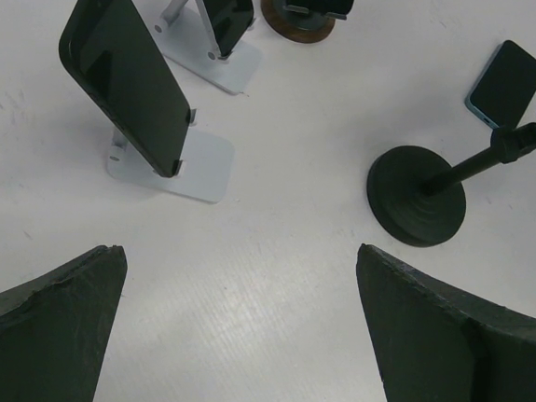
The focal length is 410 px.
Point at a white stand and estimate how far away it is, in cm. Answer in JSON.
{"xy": [199, 182], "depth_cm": 37.5}
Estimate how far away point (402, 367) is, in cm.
10.5
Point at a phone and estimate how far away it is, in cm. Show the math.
Position in the image: (507, 86)
Opposite edges: (483, 72), (530, 101)
Size in the image = sqrt((530 - 483)^2 + (101 - 72)^2) = 55 px
Physical size ≈ 7.1 cm
Depth = focal length * physical size / size in the image = 410 * 7.1 / 55 = 52.9 cm
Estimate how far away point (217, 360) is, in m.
0.331
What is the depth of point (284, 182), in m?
0.398
